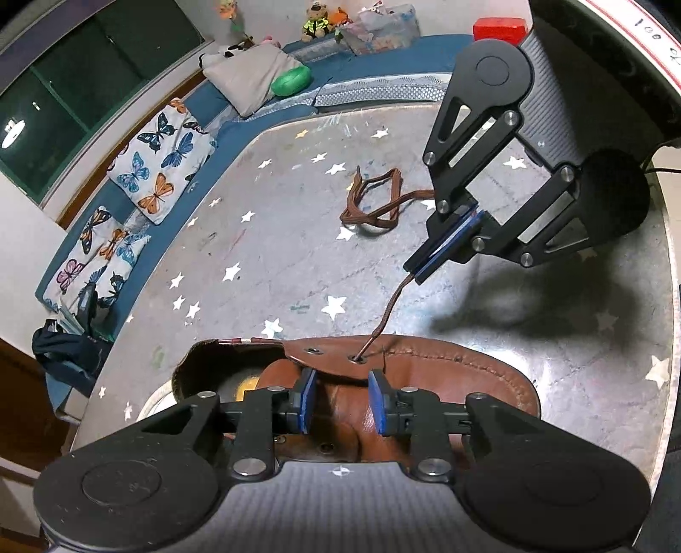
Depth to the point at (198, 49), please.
About 74.1 inches
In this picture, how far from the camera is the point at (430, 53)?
About 46.5 inches
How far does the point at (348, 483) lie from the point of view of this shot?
About 2.1 inches
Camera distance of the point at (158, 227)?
About 54.1 inches
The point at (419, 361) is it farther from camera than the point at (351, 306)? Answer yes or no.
No
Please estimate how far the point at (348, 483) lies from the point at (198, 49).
About 123.2 inches
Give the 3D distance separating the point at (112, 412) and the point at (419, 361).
About 17.2 inches
